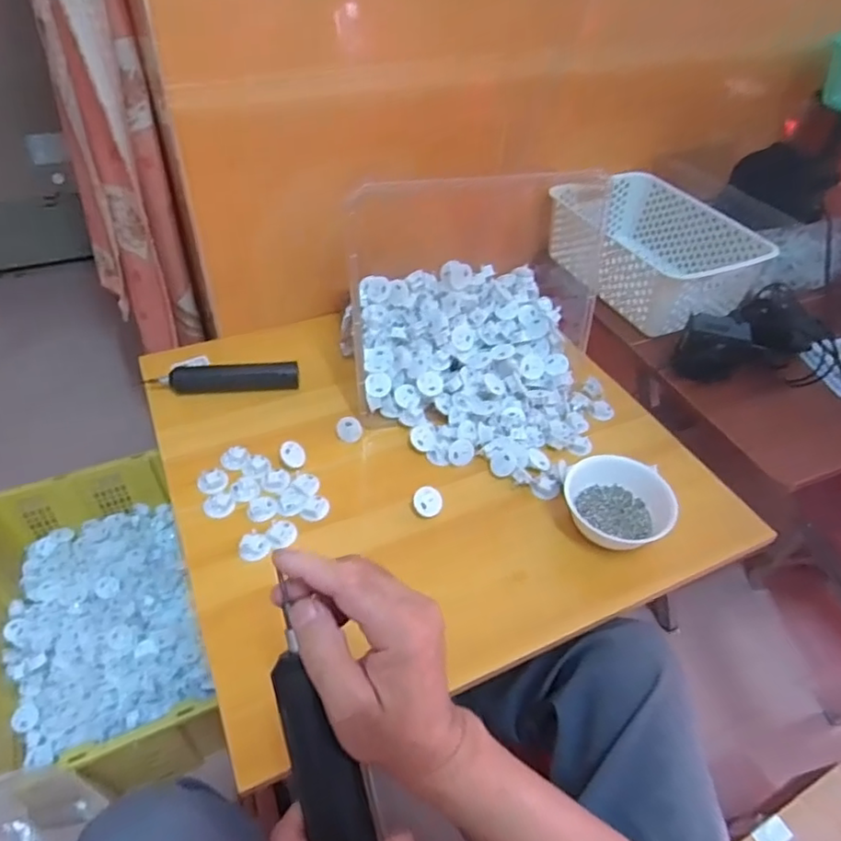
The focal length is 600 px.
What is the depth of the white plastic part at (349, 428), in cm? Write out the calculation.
Edges: (336, 430), (363, 430)
Physical size across the view ≈ 3.4 cm
Size in the image = 363 − 336 = 27 px
Depth = focal length × physical size / size in the image = 600 × 3.4 / 27 = 75.6 cm
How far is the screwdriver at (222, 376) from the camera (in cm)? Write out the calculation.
Edges: (145, 382), (299, 377)
Physical size across the view ≈ 20.3 cm
Size in the image = √((299 − 145)² + (382 − 377)²) = 154 px
Depth = focal length × physical size / size in the image = 600 × 20.3 / 154 = 79.1 cm
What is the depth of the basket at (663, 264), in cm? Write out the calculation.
Edges: (549, 189), (741, 300)
Physical size across the view ≈ 35.2 cm
Size in the image = √((741 − 549)² + (300 − 189)²) = 222 px
Depth = focal length × physical size / size in the image = 600 × 35.2 / 222 = 95.1 cm
